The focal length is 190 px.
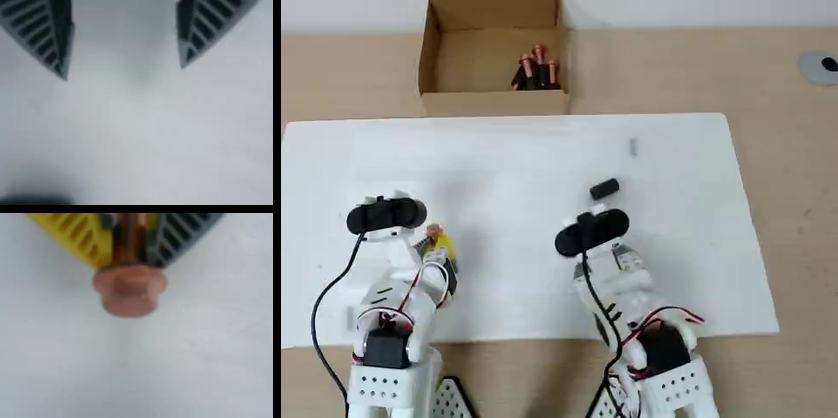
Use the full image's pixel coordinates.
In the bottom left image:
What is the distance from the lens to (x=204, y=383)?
169mm

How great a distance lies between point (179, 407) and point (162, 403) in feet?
0.049

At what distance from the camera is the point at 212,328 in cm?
19.2

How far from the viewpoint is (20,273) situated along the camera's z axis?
0.651 ft

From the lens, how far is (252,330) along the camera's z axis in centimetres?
19.3

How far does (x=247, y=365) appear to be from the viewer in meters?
0.178

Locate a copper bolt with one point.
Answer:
(129, 289)

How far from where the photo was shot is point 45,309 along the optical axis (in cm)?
18.6

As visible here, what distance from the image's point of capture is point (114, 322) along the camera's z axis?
0.609 ft

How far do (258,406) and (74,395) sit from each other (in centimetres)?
15.4

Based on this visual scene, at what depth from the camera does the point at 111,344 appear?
17.7cm

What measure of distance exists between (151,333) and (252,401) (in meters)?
0.103

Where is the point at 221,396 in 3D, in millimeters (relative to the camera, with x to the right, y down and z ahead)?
(76, 71, 165)

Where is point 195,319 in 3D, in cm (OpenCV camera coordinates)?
(6.3, 0.7, 19.4)

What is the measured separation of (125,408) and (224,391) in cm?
8.6
